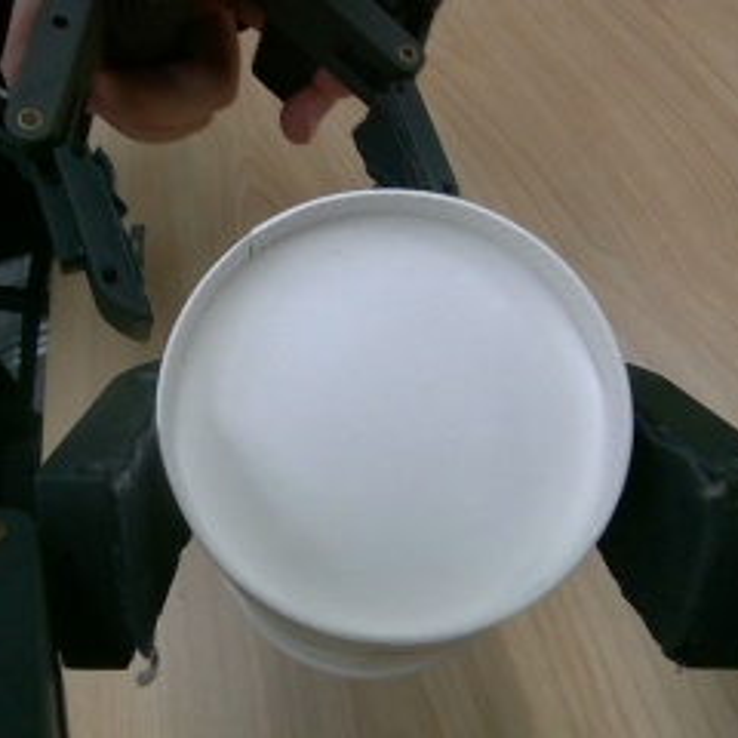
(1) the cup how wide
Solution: I'd put it at 2 inches.
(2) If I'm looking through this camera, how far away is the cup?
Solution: About 3 inches from the camera.
